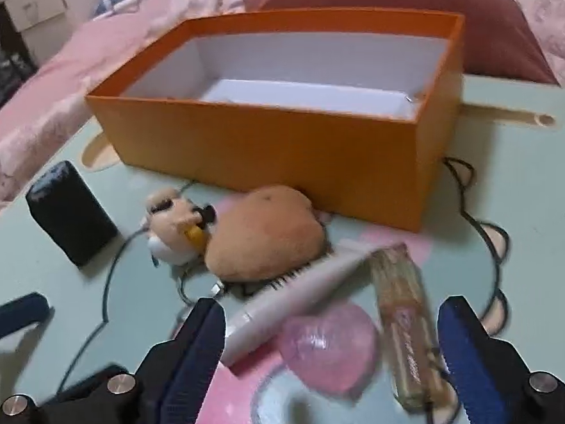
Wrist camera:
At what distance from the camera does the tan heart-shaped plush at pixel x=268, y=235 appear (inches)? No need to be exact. 7 in
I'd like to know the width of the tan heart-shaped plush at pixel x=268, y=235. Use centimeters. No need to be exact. 6 cm
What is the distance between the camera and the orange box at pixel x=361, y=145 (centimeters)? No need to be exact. 17 cm
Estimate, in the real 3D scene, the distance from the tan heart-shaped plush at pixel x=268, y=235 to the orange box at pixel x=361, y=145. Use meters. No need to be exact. 0.06 m
